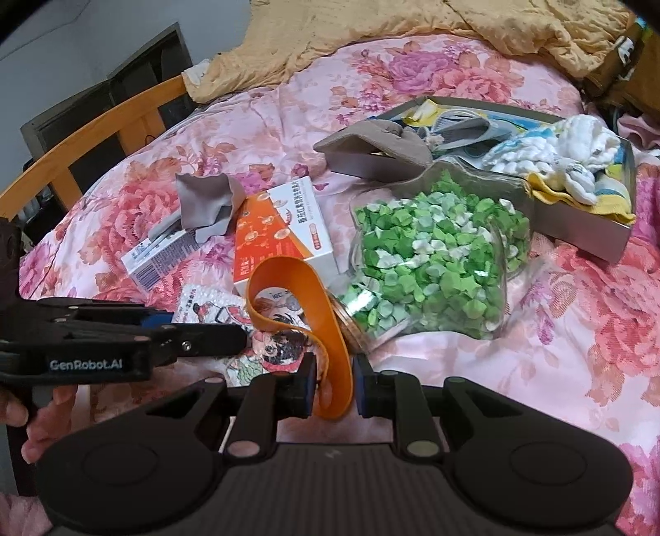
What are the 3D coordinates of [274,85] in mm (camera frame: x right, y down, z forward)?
(-150, -504, 640)

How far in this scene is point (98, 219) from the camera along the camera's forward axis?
29.6 cm

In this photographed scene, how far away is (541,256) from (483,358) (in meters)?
0.10

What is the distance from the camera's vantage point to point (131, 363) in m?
0.11

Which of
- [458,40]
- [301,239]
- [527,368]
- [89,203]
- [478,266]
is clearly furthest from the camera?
[458,40]

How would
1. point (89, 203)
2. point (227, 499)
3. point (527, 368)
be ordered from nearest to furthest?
point (227, 499) < point (527, 368) < point (89, 203)

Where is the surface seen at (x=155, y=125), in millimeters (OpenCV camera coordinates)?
(-432, -388, 571)

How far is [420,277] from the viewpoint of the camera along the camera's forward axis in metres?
0.18

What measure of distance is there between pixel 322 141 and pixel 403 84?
35.9cm

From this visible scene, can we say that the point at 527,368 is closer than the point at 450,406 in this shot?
No

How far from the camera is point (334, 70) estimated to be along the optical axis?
52.7 centimetres

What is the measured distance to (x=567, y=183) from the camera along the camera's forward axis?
6.31 inches

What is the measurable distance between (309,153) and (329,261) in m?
0.26

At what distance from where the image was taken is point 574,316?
153mm

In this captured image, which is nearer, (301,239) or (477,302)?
(477,302)

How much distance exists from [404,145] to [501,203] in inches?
3.96

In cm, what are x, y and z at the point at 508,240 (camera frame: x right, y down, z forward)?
(11.4, -3.0, 17.7)

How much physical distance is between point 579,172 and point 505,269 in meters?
0.10

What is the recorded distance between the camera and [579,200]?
15.6cm

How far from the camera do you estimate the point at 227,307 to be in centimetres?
18.2

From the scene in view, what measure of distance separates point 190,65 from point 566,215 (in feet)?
5.83

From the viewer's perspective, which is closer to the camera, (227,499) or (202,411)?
(227,499)

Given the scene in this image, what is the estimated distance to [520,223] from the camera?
0.18 metres
